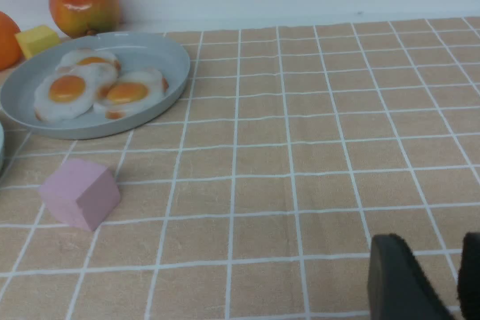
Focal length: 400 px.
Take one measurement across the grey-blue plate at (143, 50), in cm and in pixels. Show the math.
Physical size ~ 18.5 cm
Edges: (0, 103), (189, 69)
Apparent size = sqrt((189 - 0)**2 + (103 - 69)**2) = 192 px
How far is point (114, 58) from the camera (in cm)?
46.4
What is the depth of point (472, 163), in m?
0.33
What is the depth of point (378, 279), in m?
0.09
